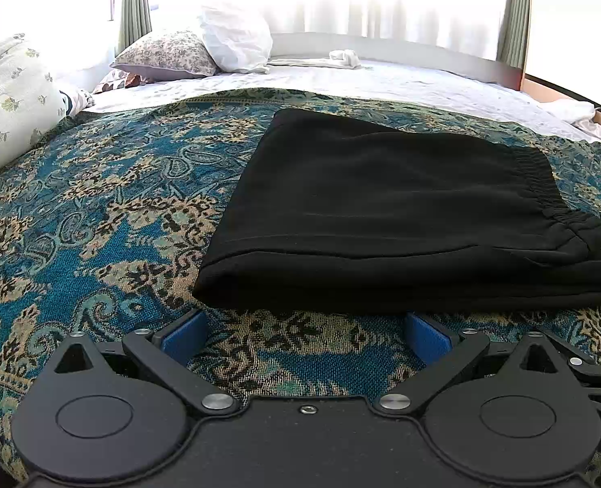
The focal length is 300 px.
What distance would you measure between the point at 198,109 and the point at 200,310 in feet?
1.511

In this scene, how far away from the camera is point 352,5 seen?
1.199 m

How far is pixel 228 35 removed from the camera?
32.63 inches

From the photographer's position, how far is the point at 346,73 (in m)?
0.898

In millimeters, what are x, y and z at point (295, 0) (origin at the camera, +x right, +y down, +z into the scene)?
(-33, -1280, 1210)

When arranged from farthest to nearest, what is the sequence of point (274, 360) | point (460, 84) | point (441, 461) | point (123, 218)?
point (460, 84), point (123, 218), point (274, 360), point (441, 461)

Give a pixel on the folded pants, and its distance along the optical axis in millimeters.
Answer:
(394, 216), 195 millimeters

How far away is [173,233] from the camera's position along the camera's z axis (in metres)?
0.204

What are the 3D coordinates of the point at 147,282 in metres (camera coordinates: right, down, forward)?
(-0.093, 0.023, 0.166)

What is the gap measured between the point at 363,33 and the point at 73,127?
1.430 meters

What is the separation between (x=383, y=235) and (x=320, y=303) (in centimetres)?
6.0

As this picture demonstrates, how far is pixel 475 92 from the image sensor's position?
0.863m

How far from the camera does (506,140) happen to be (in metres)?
0.434

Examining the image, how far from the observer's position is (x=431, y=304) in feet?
0.486

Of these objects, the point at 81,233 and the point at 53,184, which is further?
the point at 53,184

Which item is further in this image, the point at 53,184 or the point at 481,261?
the point at 53,184

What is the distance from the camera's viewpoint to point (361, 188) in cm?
22.9

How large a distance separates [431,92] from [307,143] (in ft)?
2.135
